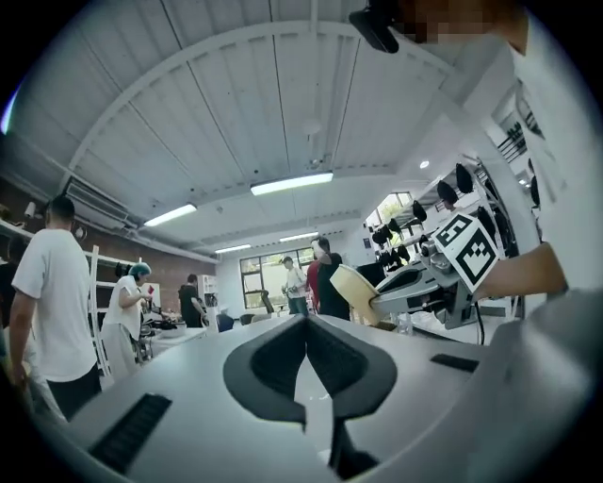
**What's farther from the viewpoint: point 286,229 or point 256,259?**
point 256,259

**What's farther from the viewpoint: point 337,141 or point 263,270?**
point 263,270

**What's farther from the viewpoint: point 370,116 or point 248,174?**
point 248,174

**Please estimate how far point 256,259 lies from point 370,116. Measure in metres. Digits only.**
5.39

